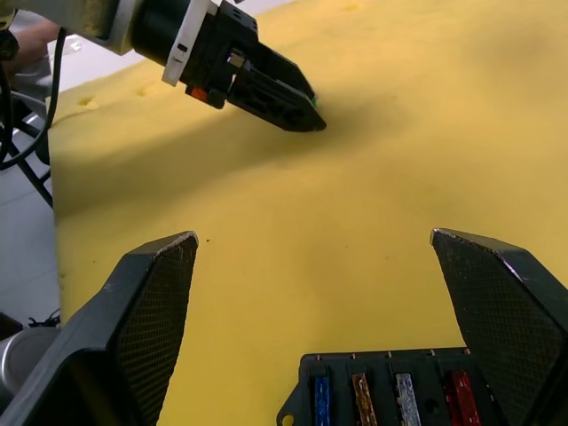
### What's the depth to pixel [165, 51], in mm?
229 mm.

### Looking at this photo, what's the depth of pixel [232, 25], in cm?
21.9 cm.

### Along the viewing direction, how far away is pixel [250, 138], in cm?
26.3 cm.

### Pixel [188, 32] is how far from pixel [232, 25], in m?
0.028 m.

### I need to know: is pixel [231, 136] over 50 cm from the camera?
No.

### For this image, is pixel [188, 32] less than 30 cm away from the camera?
Yes.

